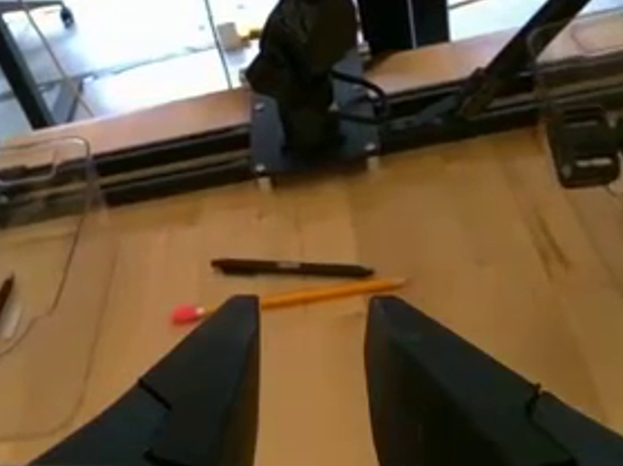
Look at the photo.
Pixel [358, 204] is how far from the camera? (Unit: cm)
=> About 67.9 centimetres.
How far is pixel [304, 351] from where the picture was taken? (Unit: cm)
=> About 56.6 centimetres.
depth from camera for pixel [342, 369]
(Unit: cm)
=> About 54.8 centimetres.
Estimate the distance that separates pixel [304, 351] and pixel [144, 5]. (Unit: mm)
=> About 2728 millimetres.
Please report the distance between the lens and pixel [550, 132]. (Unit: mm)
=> About 494 millimetres.
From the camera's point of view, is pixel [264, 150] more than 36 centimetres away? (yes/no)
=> Yes.
